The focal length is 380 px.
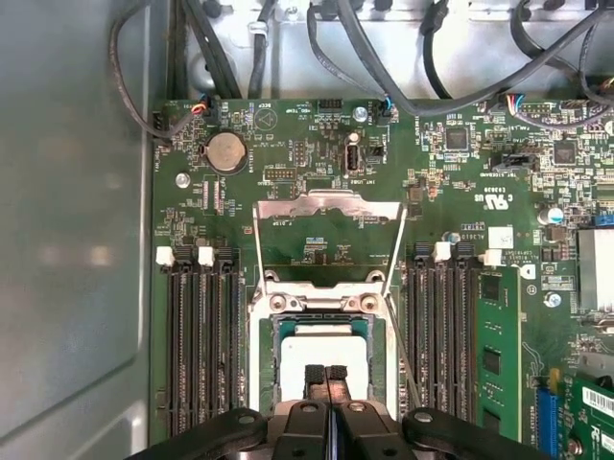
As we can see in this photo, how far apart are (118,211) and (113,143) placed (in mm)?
30

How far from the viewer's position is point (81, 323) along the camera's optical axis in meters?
0.14

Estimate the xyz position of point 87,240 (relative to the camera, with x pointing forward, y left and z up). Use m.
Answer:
(0.148, 0.085, -0.002)

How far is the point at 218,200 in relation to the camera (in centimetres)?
20.2

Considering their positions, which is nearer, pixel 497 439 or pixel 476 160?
pixel 497 439

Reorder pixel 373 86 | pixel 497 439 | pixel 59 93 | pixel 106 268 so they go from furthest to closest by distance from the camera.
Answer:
pixel 373 86 → pixel 106 268 → pixel 59 93 → pixel 497 439

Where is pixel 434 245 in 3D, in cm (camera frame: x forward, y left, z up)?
(18.6, -6.3, -0.6)

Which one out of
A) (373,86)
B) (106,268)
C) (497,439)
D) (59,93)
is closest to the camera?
(497,439)

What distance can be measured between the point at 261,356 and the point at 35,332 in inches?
4.11

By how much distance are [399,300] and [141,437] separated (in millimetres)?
150

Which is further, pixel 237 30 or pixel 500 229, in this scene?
pixel 237 30

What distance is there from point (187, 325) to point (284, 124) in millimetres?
117

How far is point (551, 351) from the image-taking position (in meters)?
0.20

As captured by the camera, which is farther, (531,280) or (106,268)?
(531,280)

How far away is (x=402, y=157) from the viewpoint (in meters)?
0.20

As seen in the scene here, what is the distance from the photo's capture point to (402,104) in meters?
0.18

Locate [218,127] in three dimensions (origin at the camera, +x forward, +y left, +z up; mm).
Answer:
(204, 46, 57)

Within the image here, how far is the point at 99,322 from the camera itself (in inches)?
6.12

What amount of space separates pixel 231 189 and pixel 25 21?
107mm

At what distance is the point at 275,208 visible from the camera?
0.658 feet

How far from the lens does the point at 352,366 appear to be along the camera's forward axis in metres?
0.19

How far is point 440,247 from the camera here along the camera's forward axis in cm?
18.1

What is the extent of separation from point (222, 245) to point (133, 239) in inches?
1.70
